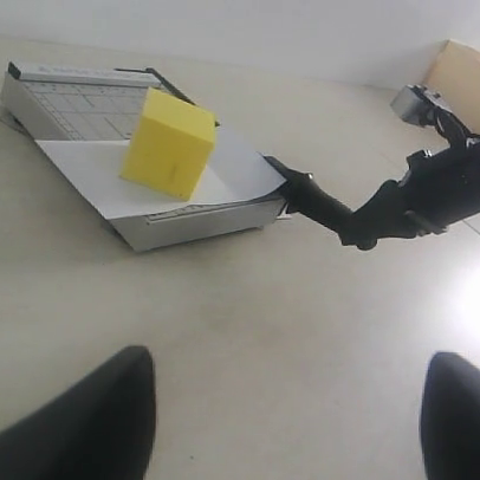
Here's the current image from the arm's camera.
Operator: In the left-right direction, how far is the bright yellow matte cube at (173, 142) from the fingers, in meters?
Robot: Around 0.090 meters to the left.
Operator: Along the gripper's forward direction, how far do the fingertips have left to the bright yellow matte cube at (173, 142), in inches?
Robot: 14.2 inches ahead.
